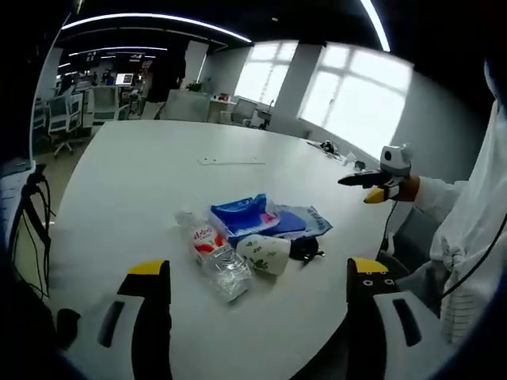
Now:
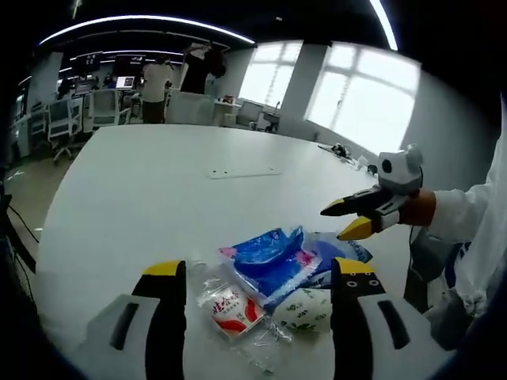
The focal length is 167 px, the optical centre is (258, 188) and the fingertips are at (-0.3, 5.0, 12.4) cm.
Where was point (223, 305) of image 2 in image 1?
[200, 234]
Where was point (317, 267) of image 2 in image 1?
[276, 225]
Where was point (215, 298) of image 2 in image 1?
[196, 229]
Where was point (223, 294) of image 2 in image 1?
[201, 228]
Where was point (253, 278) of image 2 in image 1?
[226, 224]
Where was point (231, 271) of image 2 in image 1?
[211, 219]
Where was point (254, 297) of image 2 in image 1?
[223, 233]
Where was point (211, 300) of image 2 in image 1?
[193, 231]
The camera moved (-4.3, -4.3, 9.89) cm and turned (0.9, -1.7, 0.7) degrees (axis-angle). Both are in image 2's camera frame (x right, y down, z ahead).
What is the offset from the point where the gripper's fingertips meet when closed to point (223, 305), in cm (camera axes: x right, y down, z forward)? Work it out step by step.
Same point in image 1: (200, 234)
Lens distortion: too large to triangulate
Depth: about 13.3 cm
Right of the camera: about -3.5 cm
Down from the camera: about 11.6 cm
Offset = (right, down, depth) - fingertips = (-3.5, 11.6, 13.3) - (-0.3, 5.0, 12.4) = (-3.2, 6.6, 0.9) cm
Would the fingertips close on that exact spot? no
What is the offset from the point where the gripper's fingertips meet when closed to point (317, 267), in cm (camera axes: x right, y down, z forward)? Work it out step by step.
Same point in image 1: (276, 225)
Lens distortion: too large to triangulate
Depth: about 22.0 cm
Right of the camera: about 8.8 cm
Down from the camera: about 11.8 cm
Offset = (right, down, depth) - fingertips = (8.8, 11.8, 22.0) - (-0.3, 5.0, 12.4) = (9.1, 6.8, 9.6) cm
Would the fingertips close on that exact spot? no
